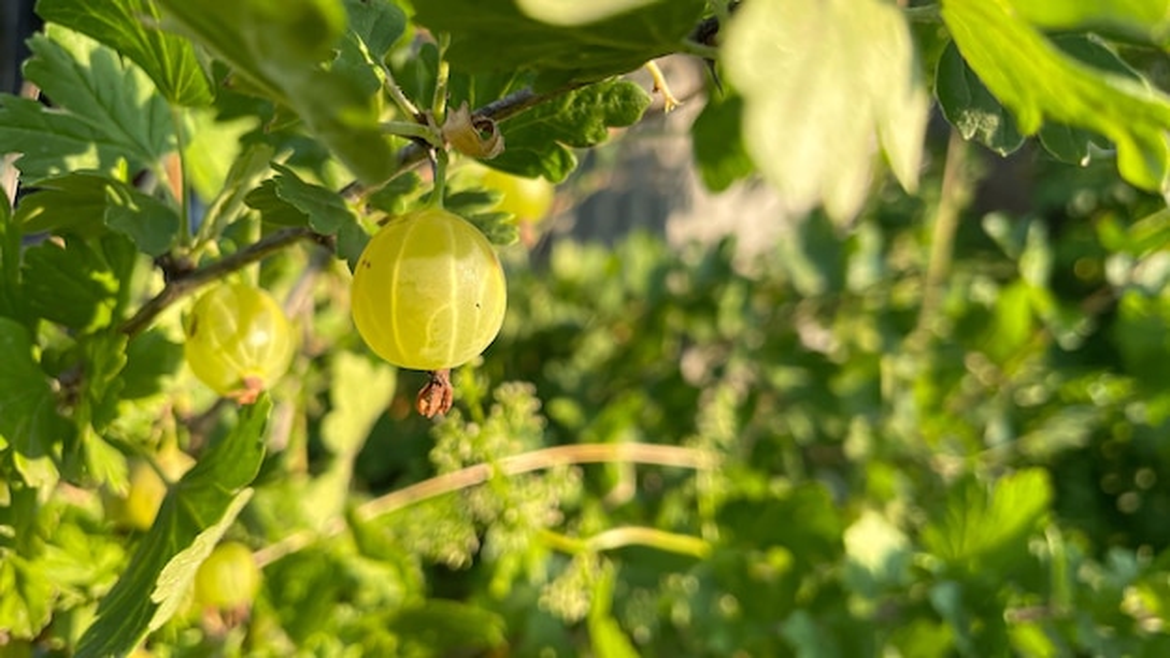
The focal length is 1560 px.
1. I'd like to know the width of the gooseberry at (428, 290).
1.7 centimetres
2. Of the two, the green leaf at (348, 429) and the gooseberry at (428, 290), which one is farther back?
The green leaf
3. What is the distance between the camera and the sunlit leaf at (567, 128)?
17.4 centimetres
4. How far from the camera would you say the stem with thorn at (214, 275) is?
18.5 centimetres
